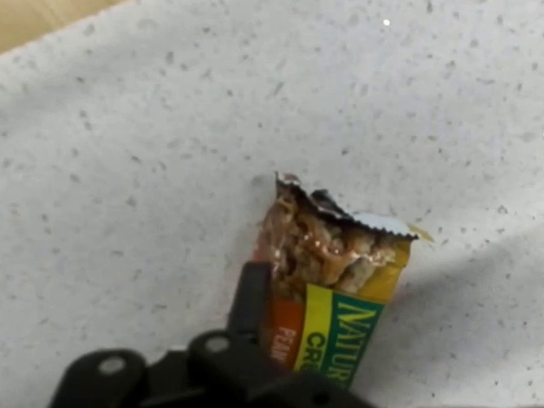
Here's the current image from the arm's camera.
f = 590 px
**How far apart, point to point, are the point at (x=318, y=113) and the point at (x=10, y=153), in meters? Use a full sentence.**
As the crow flies, the point at (x=318, y=113) to the point at (x=10, y=153) is 0.089 meters.

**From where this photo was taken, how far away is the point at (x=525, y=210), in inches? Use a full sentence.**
Looking through the camera, the point at (x=525, y=210) is about 7.6 inches away.

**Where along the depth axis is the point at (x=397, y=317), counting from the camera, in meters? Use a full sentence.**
The z-distance from the camera to the point at (x=397, y=317) is 0.204 meters.

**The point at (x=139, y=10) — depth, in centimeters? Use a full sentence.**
Relative to the camera, the point at (x=139, y=10) sits at a depth of 16.5 centimeters.

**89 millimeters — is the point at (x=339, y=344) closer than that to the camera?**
no

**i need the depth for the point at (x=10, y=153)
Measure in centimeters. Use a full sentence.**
From where the picture was taken, the point at (x=10, y=153) is about 17.6 centimeters away.

